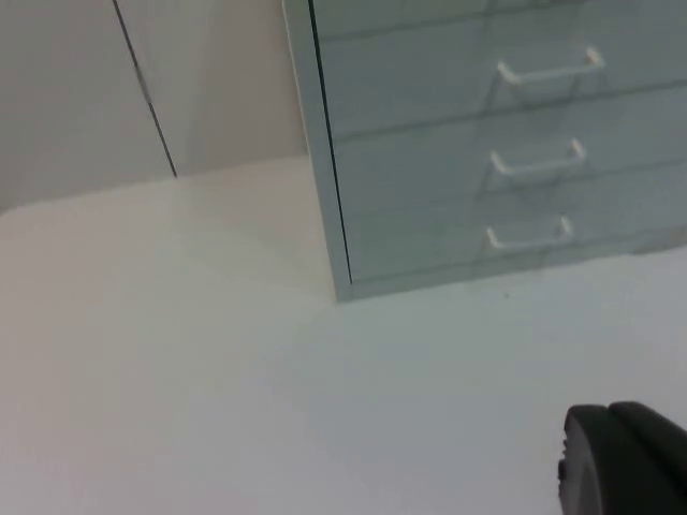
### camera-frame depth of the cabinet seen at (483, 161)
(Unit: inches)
Depth: 20.3 inches.

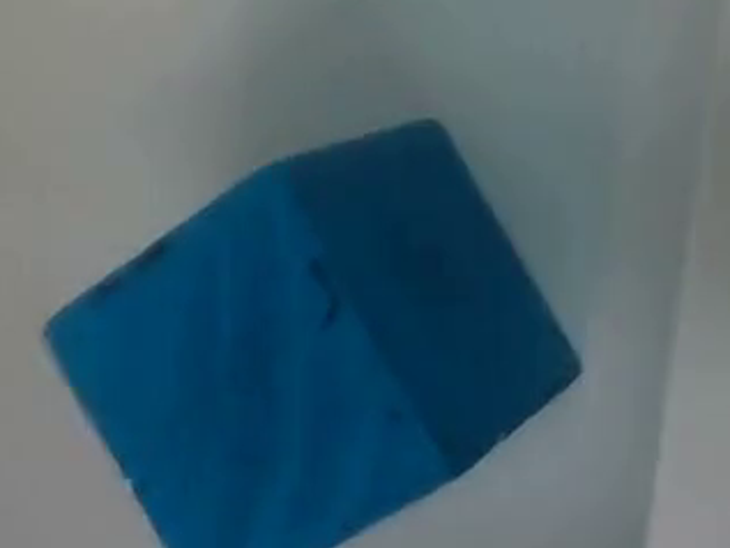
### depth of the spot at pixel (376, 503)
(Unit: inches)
Depth: 7.7 inches.

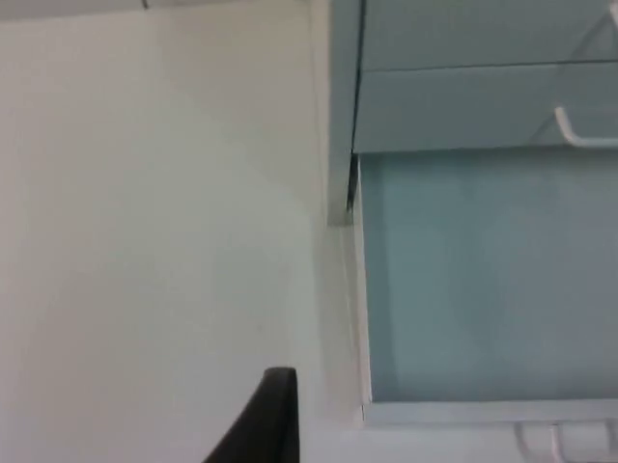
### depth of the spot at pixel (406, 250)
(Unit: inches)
Depth: 18.6 inches.

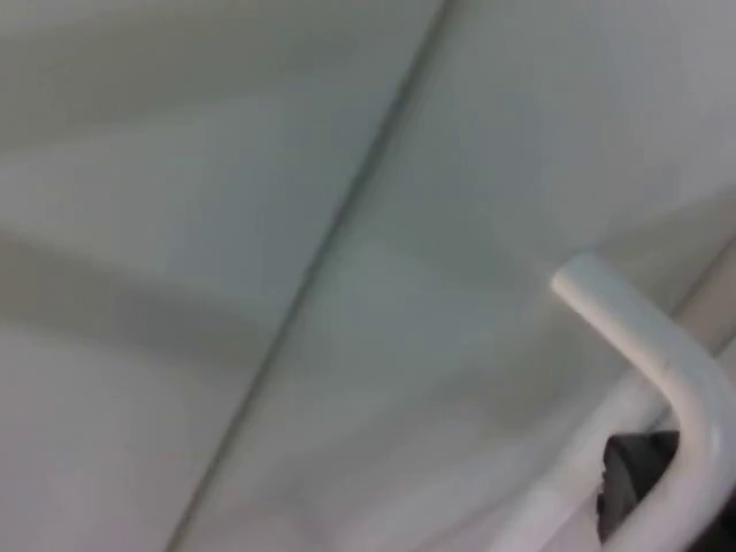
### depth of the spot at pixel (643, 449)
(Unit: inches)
Depth: 4.3 inches.

